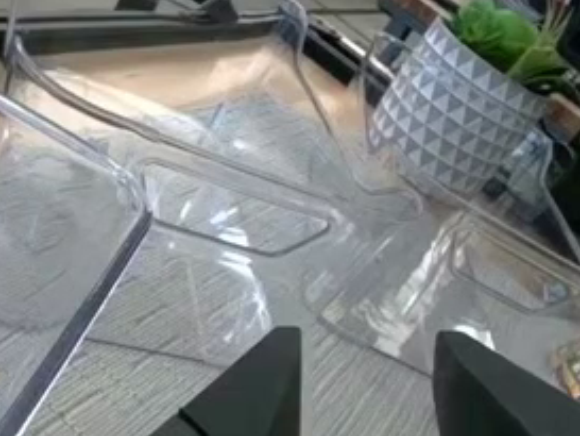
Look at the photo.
Query: I'd like to know which is nearer the camera: point (304,69) or point (71,326).
Result: point (71,326)
Query: Going by depth from the camera, is point (419,339) the nearer one relative to point (559,92)? (Y/N)
Result: Y
Query: What is the depth value of point (306,426)?
Result: around 30.7 cm
Query: what is distance of point (77,56) to the camera
Result: around 48.2 cm
Query: Could you work out the distance between point (77,56) and point (559,92)?
Result: around 44.8 cm
Query: Give me the depth of point (18,228).
Result: around 31.3 cm
Query: need distance point (419,339) to point (71,326)
Result: around 22.3 cm
